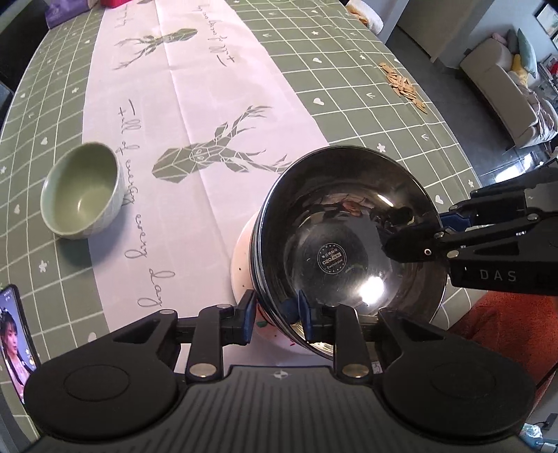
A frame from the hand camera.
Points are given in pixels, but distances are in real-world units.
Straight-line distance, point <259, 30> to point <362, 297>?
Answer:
463 mm
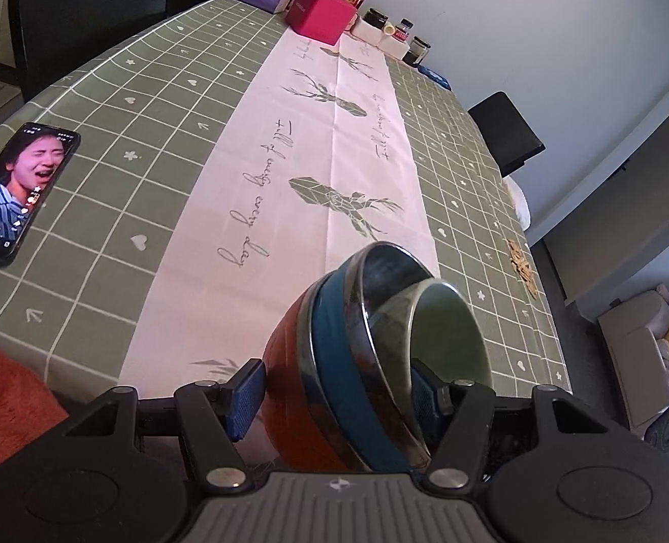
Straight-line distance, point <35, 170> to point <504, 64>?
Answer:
1407 mm
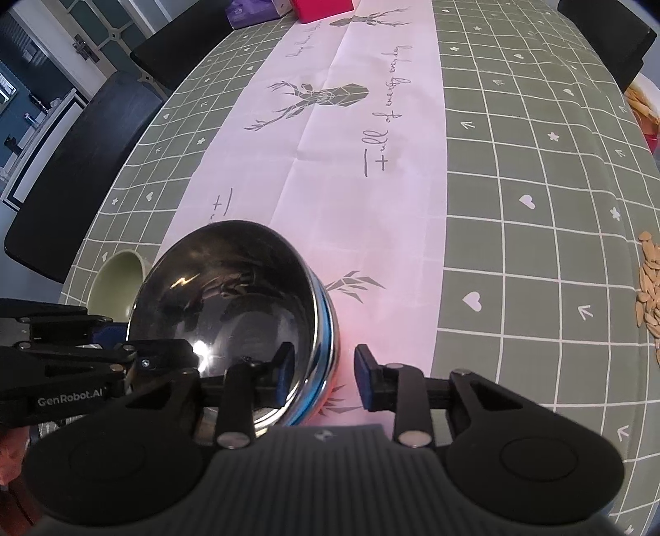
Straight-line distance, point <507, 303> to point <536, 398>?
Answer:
73 mm
